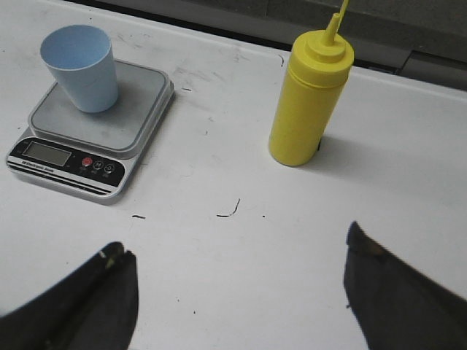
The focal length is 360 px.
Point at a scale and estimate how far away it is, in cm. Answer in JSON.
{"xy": [75, 152], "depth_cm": 43.9}
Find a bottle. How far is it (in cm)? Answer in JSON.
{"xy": [322, 57], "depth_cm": 33.0}
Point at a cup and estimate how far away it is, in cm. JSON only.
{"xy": [76, 55], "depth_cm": 42.7}
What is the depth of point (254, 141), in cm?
49.2
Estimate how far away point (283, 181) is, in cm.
46.0
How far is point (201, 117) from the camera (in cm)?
50.9
